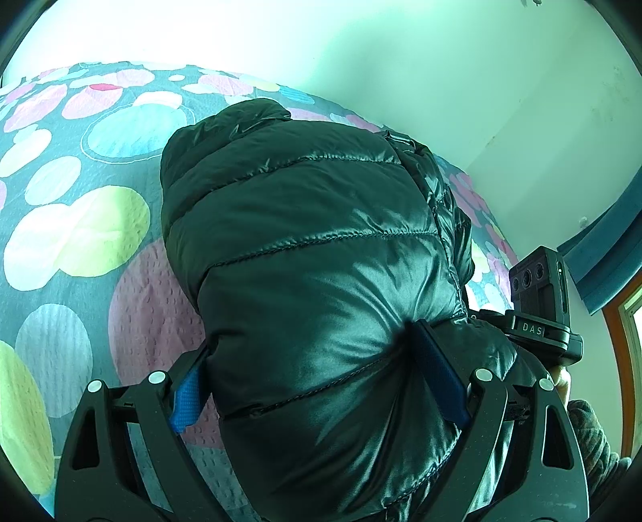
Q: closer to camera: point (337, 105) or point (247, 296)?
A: point (247, 296)
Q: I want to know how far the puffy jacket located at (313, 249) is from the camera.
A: 3.7 in
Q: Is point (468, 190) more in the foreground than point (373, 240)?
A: no
